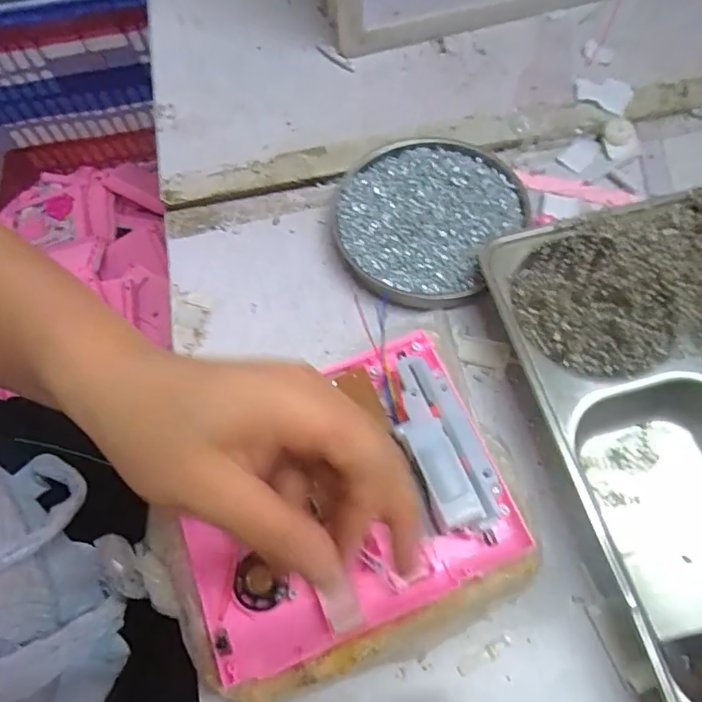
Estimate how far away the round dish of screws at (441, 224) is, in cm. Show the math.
Endpoints: (330, 220), (530, 220)
True span ≈ 14.4 cm
Span in the image = 530 - 330 = 200 px
Focal length ≈ 530 px
Distance from the camera = focal length · true span / span in the image = 530 · 14.4 / 200 = 38.2 cm
